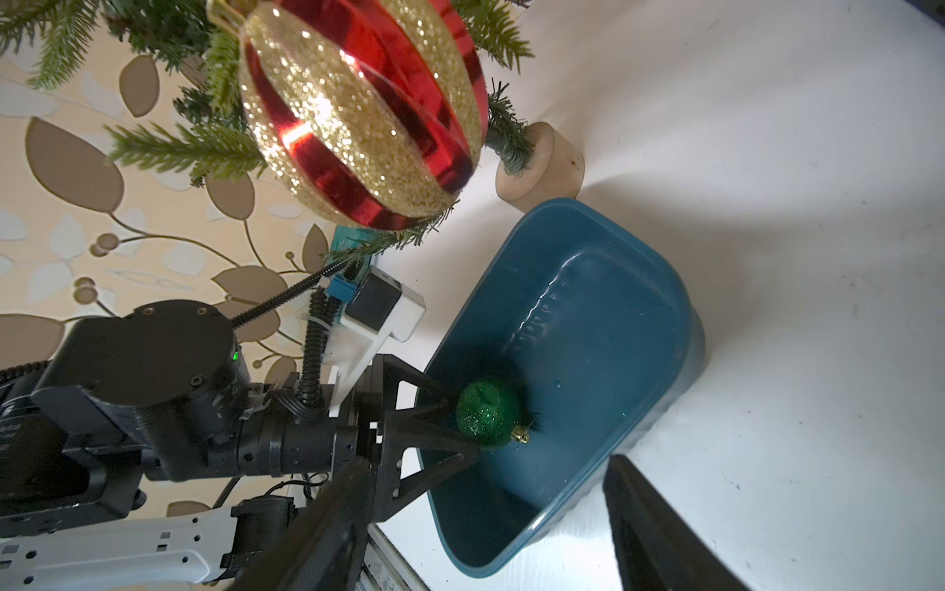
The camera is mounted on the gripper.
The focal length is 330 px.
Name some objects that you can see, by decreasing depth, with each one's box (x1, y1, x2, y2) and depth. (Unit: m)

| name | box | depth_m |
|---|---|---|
| blue plastic bin | [427, 199, 704, 577] | 0.264 |
| red gold striped ornament | [239, 0, 488, 230] | 0.086 |

